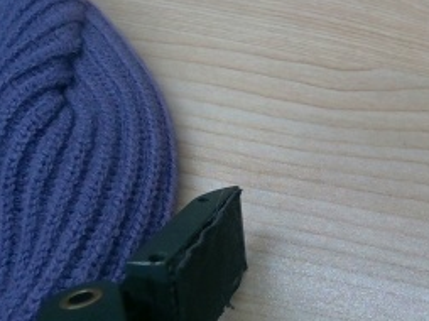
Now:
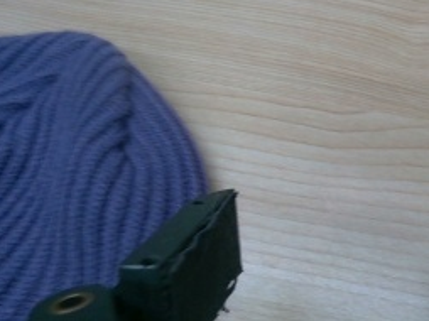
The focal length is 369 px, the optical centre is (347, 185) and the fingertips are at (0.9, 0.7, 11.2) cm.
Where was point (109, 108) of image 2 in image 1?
[49, 42]
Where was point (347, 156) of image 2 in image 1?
[349, 118]
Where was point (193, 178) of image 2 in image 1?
[153, 133]
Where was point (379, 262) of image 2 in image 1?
[385, 247]
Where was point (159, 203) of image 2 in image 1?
[106, 159]
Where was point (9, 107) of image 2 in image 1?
out of view
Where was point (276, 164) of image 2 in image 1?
[261, 126]
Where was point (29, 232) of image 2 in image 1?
out of view
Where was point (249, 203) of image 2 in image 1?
[226, 171]
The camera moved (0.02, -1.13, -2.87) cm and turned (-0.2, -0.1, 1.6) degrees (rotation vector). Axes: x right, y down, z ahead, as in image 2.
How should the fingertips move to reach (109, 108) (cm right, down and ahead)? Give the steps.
Same point in image 1: (49, 42)
Lens distortion: small
With the camera's turn undone = (49, 42) rotated by (0.2, 0.1, -1.6) degrees = (46, 49)
Shift in x = 46 − 109 = -63 px
Pixels from centre = 46 − 347 = -301 px
Depth = (focal length × move right − pixels from centre × move ahead) / shift = (369 × 0.02 − (-301) × (-2.87)) / (-63) = (7.38 − 863.87) / (-63) = -856.49 / (-63) = 13.6 cm
Right of the camera = (x − centre x) × depth / focal length = (109 − 347) × 13.6 / 369 = -8.8 cm
Down from the camera = (y − centre y) × depth / focal length = (108 − 185) × 13.6 / 369 = -2.8 cm
Offset = (right, down, depth) − fingertips = (-8.8, -2.8, 13.6) − (0.9, 0.7, 11.2) = (-9.7, -3.5, 2.4) cm
Would closing now pinch that exact spot? no
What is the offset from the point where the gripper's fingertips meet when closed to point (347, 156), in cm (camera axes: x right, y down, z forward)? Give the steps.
Same point in image 1: (349, 118)
Lens distortion: small
With the camera's turn undone = (349, 118) rotated by (0.2, 0.1, -1.6) degrees = (348, 117)
Shift in y = 117 − 156 = -39 px
Pixels from centre = 117 − 185 = -68 px
Depth = (focal length × move down − pixels from centre × move ahead) / shift = (369 × (-1.13) − (-68) × (-2.87)) / (-39) = (-416.97 − 195.16) / (-39) = -612.13 / (-39) = 15.7 cm
Right of the camera = (x − centre x) × depth / focal length = (347 − 347) × 15.7 / 369 = 0.0 cm
Down from the camera = (y − centre y) × depth / focal length = (156 − 185) × 15.7 / 369 = -1.2 cm
Offset = (right, down, depth) − fingertips = (0.0, -1.2, 15.7) − (0.9, 0.7, 11.2) = (-0.9, -1.9, 4.5) cm
Would closing now pinch that exact spot? no
